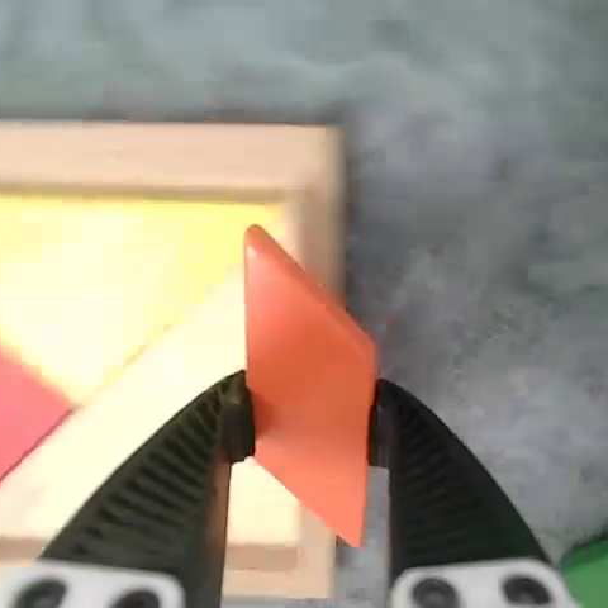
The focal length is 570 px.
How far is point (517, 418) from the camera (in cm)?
15.0
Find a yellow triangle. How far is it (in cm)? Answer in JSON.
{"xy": [76, 279], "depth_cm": 13.8}
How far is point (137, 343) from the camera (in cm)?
14.2
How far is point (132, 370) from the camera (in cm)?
14.7
